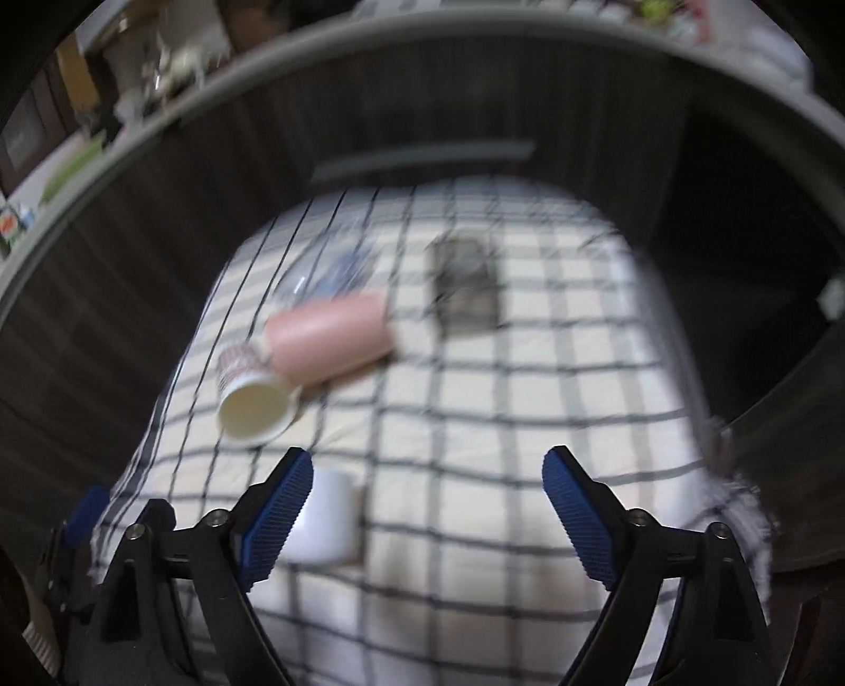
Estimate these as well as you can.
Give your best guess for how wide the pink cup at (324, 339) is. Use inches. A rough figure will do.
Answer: Somewhere near 3 in.
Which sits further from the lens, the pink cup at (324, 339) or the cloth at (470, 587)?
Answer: The pink cup is more distant.
